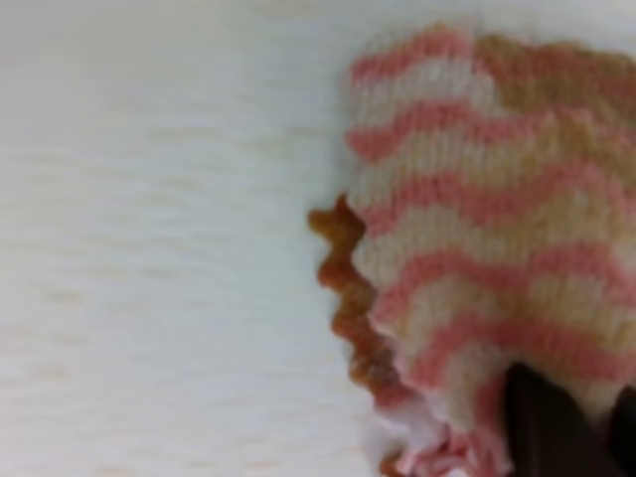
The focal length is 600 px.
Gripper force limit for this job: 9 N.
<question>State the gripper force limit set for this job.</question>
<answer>9 N</answer>
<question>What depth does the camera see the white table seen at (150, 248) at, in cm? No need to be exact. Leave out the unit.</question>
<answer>10</answer>
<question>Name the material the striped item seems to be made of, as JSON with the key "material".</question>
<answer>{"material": "knitted or woven fabric"}</answer>
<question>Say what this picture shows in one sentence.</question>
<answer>A blurry close-up shows a stained, striped piece of cloth on a pale surface, with a dark object at the bottom right.</answer>
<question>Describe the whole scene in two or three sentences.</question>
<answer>A crumpled cloth with wavy pink and cream stripes and brownish patches fills much of the right side, with a scalloped brown edge along its left. It lies on a whitish surface with faint tan marks, which is mostly bare on the left. Dark shapes, probably the gripper's fingers, reach in at the bottom right, and the image is blurry.</answer>
